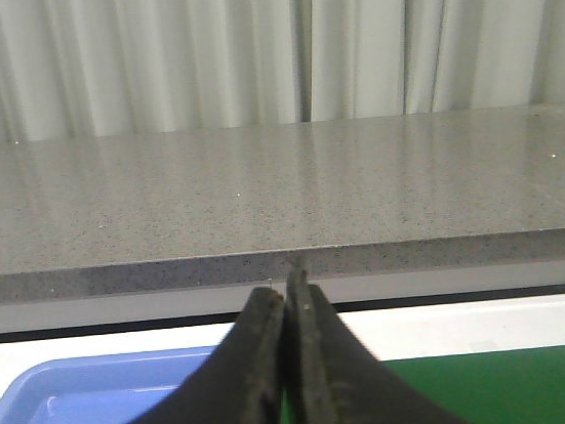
**Is it the case that the spot at pixel column 481, row 192 is closer to the camera than the spot at pixel column 470, row 101?**
yes

**Is the spot at pixel column 137, row 6 more distant from the camera than 0.5 metres?**
yes

**distance camera the spot at pixel column 10, row 245
I need it in meters. Just the number.**
0.655

**For this image, determine the depth of the spot at pixel column 435, row 72. I need it in meters. Just the number.**
1.154

**For the spot at pixel column 392, row 185 and the spot at pixel column 215, row 397, whose distance to the camera is larger?**
spot at pixel column 392, row 185

**Quick check: how far is the spot at pixel column 470, row 101 from the spot at pixel column 481, row 192 (meters)? Just the number.**
0.579

**Give the 3D distance separating the spot at pixel column 10, row 245 and the spot at pixel column 137, row 6. I need it in meters. Just the number.**
0.623

